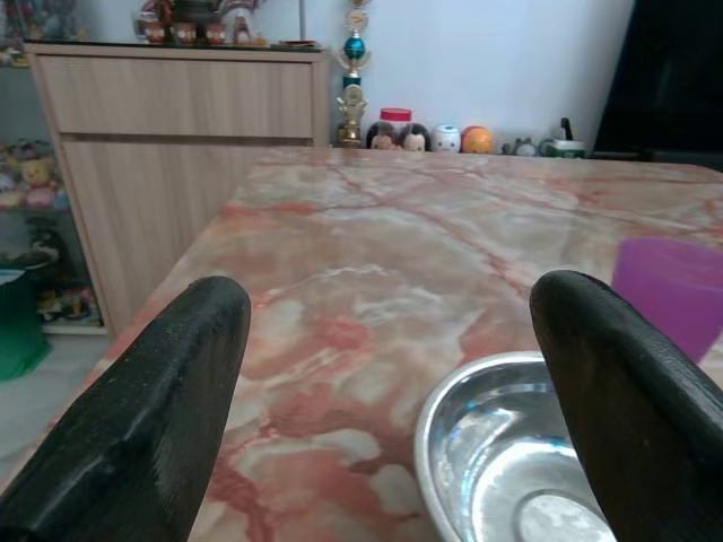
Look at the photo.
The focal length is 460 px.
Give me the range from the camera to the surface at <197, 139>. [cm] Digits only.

99.8

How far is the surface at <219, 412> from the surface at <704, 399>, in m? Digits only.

0.076

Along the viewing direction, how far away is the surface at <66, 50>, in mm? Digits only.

901

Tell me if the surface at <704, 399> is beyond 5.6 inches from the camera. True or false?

false

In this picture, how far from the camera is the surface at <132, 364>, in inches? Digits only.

2.6

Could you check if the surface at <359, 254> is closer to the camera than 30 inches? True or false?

true

